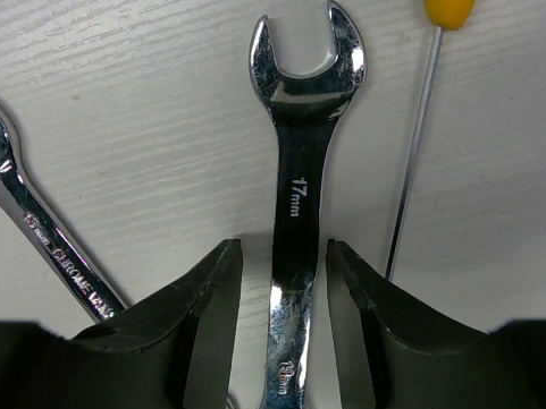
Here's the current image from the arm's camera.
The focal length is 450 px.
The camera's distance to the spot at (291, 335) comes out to 15.8 cm.
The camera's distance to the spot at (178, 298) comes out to 9.4 cm.
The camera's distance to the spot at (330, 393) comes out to 16.6 cm.
